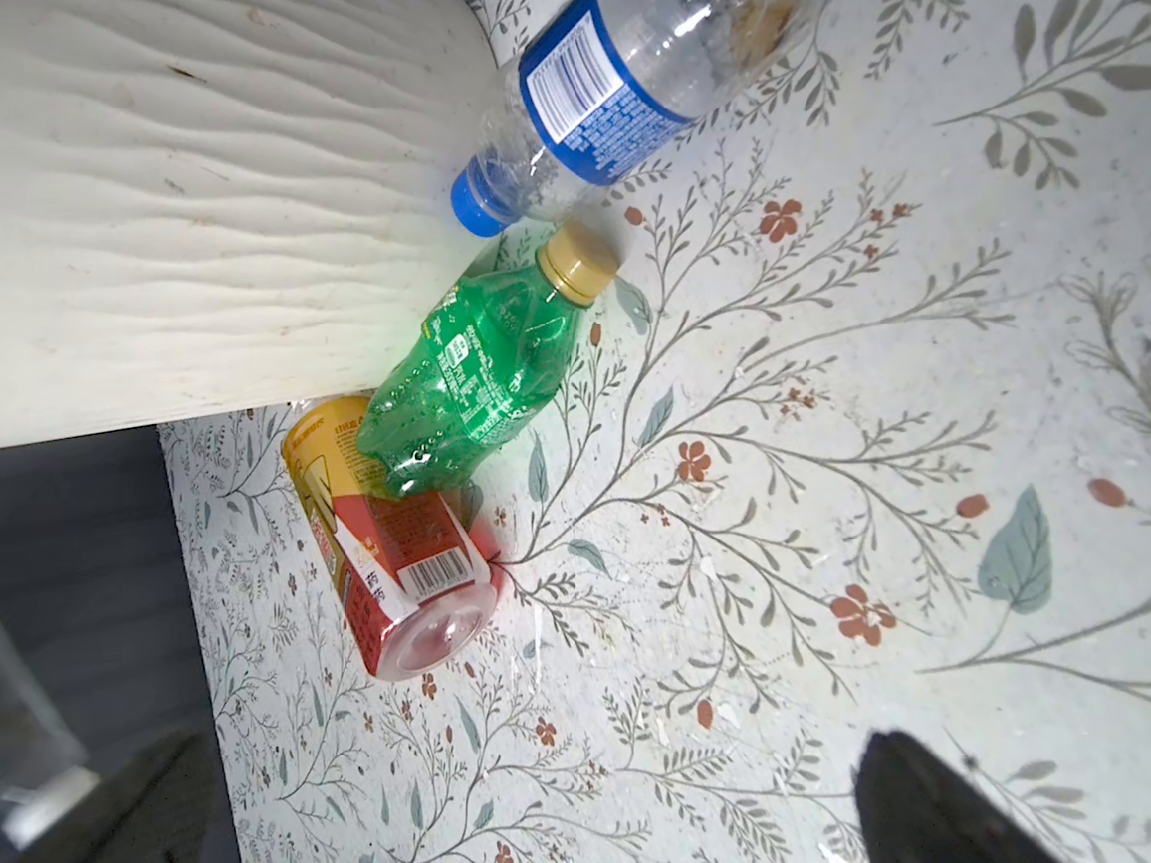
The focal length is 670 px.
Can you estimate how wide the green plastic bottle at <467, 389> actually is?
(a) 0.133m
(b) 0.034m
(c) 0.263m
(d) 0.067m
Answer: d
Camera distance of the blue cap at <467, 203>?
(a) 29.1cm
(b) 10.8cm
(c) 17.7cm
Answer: a
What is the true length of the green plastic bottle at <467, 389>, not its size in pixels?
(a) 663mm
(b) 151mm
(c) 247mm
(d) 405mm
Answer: b
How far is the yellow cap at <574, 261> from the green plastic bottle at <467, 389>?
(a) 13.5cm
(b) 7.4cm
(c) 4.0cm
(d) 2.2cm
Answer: b
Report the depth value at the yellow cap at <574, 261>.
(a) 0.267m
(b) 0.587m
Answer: a
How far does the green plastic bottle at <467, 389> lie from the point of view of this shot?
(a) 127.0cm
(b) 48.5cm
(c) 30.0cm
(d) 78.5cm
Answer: c
